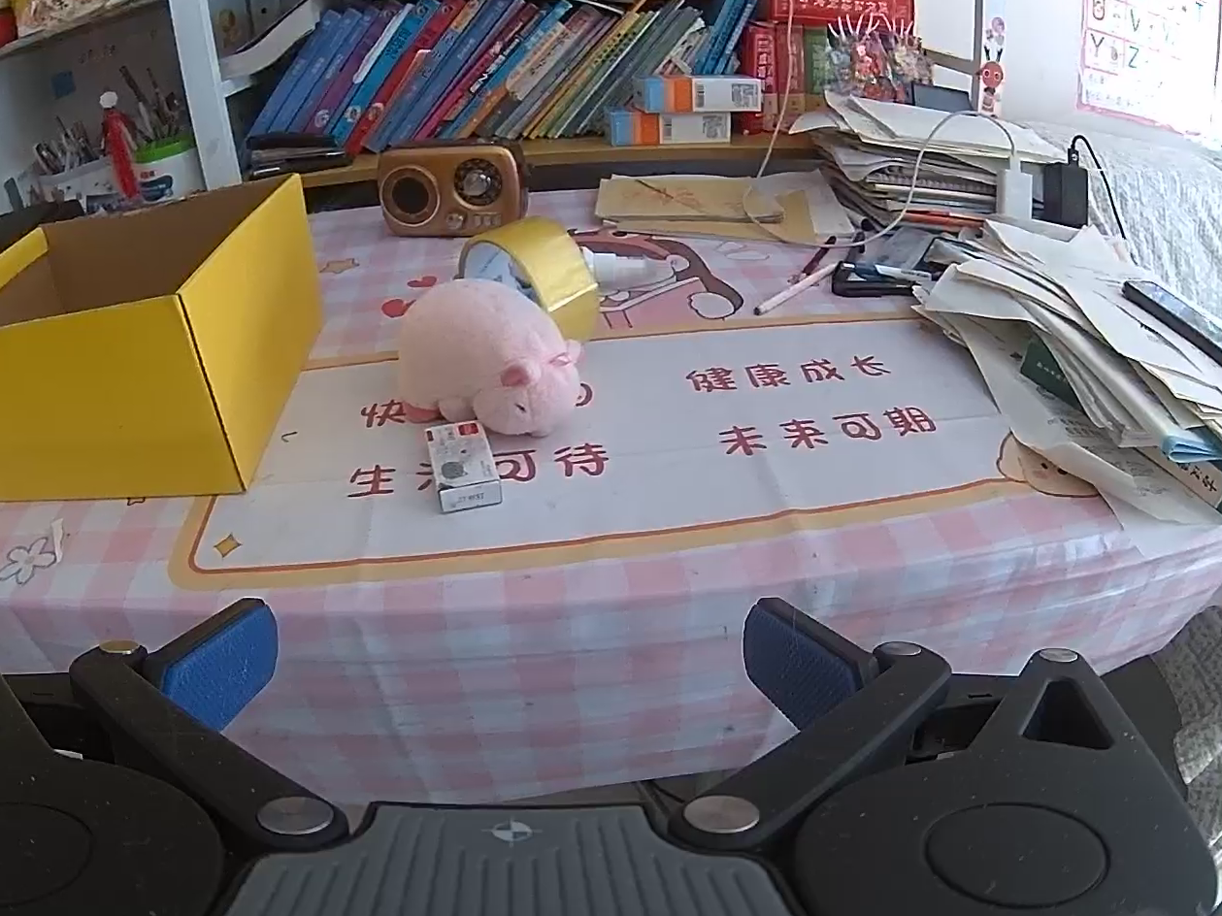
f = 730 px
Q: Which is further into the scene, the bookshelf near [534, 60] or the yellow box near [112, 357]?
(A) the bookshelf
(B) the yellow box
A: (A)
Q: Which is further into the scene, the pink plush pig near [488, 357] or the brown radio near [449, 189]?
(A) the brown radio
(B) the pink plush pig
A: (A)
Q: Which is further into the scene, the yellow tape roll near [544, 263] or the small white carton near [464, 467]?
(A) the small white carton
(B) the yellow tape roll
A: (B)
Q: Determine the physical width of the small white carton near [464, 467].
(A) 0.03 metres
(B) 0.05 metres
A: (A)
Q: Tell me the width of the pink plush pig near [488, 357] in the real world.
(A) 0.16 metres
(B) 0.41 metres
(C) 0.10 metres
(D) 0.26 metres
A: (C)
